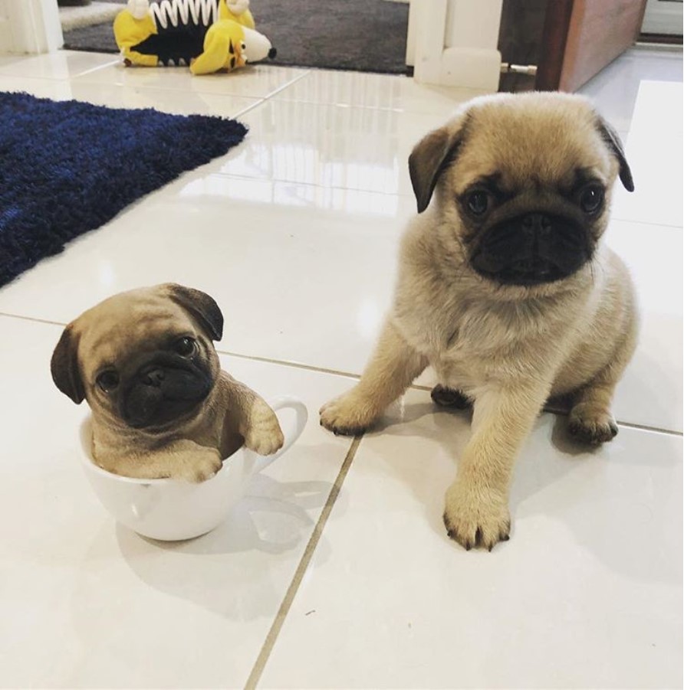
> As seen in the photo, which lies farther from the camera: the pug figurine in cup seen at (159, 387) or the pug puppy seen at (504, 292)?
pug puppy
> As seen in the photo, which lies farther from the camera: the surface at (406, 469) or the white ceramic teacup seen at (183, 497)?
surface at (406, 469)
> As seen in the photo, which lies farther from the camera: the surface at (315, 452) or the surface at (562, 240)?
surface at (315, 452)
